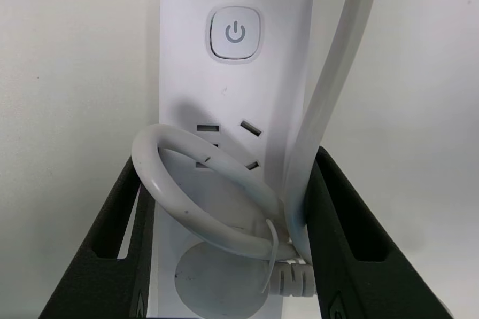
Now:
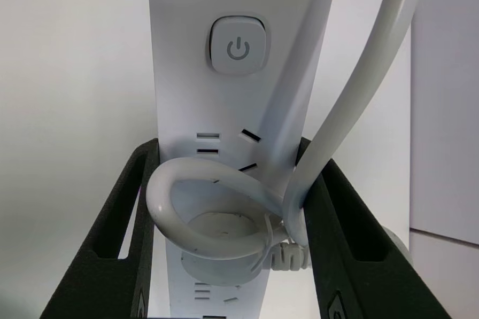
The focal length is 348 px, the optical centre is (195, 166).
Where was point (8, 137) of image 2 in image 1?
[100, 128]
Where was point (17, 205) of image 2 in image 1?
hidden
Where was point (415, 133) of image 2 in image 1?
out of view
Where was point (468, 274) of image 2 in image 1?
out of view
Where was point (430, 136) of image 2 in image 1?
out of view
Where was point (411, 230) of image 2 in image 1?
out of view
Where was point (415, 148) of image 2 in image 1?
out of view
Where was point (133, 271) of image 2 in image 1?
on the gripper
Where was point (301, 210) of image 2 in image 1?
on the gripper
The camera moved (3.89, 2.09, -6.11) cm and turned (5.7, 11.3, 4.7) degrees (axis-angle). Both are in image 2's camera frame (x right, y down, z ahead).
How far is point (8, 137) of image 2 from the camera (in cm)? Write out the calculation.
In image 1: (100, 128)
Lens distortion: small
With the camera's turn undone = (100, 128) rotated by (-5.7, -11.3, -4.7) degrees = (20, 173)
Disparity in y = 173 - 137 = 36 px
Pixels from centre = 173 - 166 = 7 px
Depth = (focal length × move down - pixels from centre × move ahead) / disparity = (348 × 2.09 - 7 × (-6.11)) / 36 = (727.32 - (-42.77)) / 36 = 770.09 / 36 = 21.4 cm
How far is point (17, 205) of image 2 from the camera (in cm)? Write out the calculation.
In image 1: hidden, so can't triangulate
Depth by eye ≈ 21.5 cm
